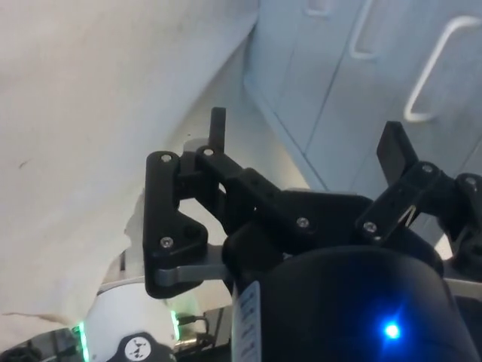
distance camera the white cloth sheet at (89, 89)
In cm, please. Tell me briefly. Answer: The white cloth sheet at (89, 89) lies at roughly 51.4 cm from the camera.
